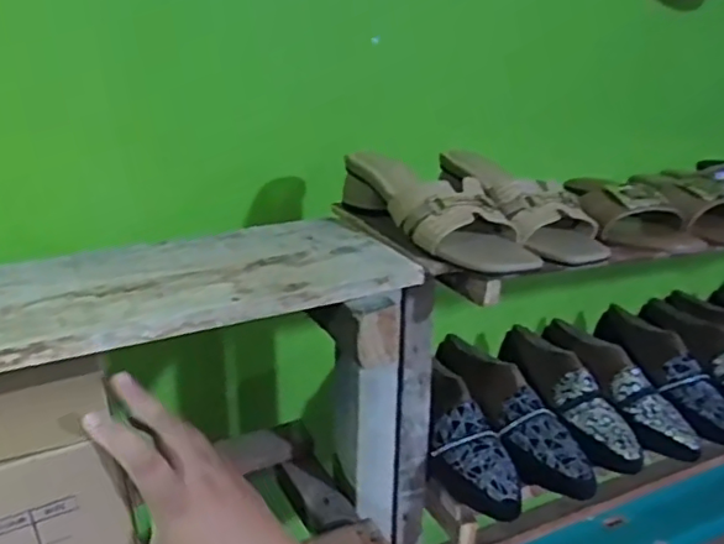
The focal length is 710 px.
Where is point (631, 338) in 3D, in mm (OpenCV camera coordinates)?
(373, 91, 976)

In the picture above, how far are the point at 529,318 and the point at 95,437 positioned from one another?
82.8 cm

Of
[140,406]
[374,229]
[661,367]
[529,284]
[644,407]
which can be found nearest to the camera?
[140,406]

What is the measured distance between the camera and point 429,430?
73.8 cm

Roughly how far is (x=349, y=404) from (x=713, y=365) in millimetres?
527

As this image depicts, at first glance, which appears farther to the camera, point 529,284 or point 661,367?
point 529,284

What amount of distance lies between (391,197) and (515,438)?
301 millimetres

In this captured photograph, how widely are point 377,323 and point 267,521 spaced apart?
163 mm

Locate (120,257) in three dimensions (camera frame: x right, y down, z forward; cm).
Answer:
(-19.9, -1.2, 58.3)

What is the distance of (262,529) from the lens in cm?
46.8

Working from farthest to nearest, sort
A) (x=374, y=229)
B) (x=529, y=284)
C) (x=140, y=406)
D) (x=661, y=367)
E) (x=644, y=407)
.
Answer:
(x=529, y=284)
(x=661, y=367)
(x=644, y=407)
(x=374, y=229)
(x=140, y=406)

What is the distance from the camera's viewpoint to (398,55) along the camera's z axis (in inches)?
31.90

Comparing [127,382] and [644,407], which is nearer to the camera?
[127,382]

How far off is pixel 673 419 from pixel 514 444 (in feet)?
0.693

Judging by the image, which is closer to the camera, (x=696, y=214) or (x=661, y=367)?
(x=696, y=214)

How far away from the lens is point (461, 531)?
0.711 metres

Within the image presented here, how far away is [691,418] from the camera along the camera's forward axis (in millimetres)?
858

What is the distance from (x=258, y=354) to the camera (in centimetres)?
92.4

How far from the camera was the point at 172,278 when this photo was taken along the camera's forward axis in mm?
542

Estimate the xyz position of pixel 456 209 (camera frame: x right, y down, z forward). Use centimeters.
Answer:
(8.1, -5.4, 60.7)

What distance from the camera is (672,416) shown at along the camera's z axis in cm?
82.3

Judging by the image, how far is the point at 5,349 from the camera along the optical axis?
44.1 centimetres

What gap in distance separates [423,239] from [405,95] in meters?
0.276
